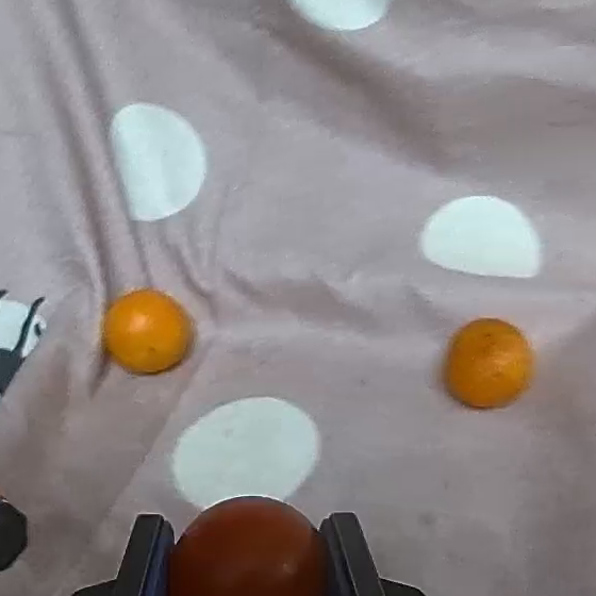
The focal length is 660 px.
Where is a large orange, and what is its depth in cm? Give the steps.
Location: (489, 366)
Endpoints: (489, 318), (489, 408)
Size in pixels = 408 - 318 = 90 px
Actual size ≈ 3.9 cm
Distance from the camera = focal length * actual size / size in pixels = 660 * 3.9 / 90 = 28.6 cm
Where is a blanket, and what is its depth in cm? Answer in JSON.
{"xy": [595, 25], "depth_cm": 27.3}
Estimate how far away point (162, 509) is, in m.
0.283
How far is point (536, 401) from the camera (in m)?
0.274
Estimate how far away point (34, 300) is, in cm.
36.5
